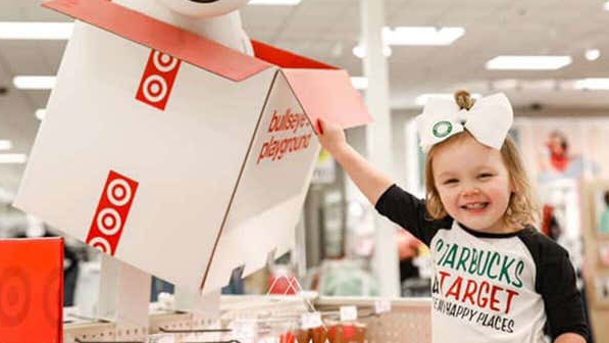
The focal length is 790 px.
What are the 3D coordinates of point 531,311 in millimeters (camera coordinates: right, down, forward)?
(471, 290, 1647)

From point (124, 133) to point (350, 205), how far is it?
9859mm

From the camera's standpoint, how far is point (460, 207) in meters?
1.65

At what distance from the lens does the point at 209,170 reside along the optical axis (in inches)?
62.2

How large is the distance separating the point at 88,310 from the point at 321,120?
4.60 feet

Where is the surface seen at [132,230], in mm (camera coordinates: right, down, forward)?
(-359, 122, 1633)

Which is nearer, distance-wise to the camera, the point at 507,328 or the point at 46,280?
the point at 46,280

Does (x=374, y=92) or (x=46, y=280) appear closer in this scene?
(x=46, y=280)

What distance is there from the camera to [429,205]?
1.79 meters

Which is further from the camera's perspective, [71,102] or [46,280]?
[71,102]

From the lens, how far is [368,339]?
2186mm

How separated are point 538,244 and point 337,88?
571 mm

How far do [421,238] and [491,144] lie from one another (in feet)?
1.26

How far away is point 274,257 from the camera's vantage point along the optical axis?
6.98ft

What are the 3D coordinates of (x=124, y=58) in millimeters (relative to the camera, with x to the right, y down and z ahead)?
(-373, -234, 1621)

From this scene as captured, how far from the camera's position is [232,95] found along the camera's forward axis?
1.58 metres

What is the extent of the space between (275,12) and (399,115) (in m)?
6.46

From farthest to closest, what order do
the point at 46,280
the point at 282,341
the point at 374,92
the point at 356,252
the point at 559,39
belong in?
1. the point at 356,252
2. the point at 559,39
3. the point at 374,92
4. the point at 282,341
5. the point at 46,280

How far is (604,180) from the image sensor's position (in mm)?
8399

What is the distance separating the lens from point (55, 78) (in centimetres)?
169

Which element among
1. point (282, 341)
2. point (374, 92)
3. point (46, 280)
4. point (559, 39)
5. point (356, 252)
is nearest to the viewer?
point (46, 280)

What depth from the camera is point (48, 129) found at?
1.64 m

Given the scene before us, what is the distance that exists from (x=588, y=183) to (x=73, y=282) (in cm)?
534
